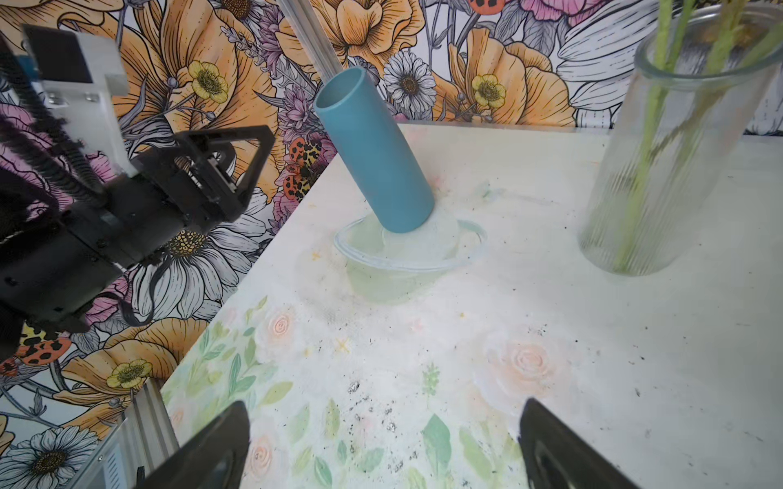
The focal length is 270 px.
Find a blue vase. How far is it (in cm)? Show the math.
Pixel: (363, 129)
Edges: (347, 168), (403, 136)
Size in the image = sqrt((403 - 347)**2 + (168 - 136)**2) = 64 px
True size ~ 8.2 cm
Depth = focal length * true size / size in the image = 270 * 8.2 / 64 = 34.6 cm
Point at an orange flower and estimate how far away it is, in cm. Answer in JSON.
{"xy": [507, 87], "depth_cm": 44.7}
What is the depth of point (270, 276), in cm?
54.4
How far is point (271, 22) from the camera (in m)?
0.518
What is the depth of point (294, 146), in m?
0.623
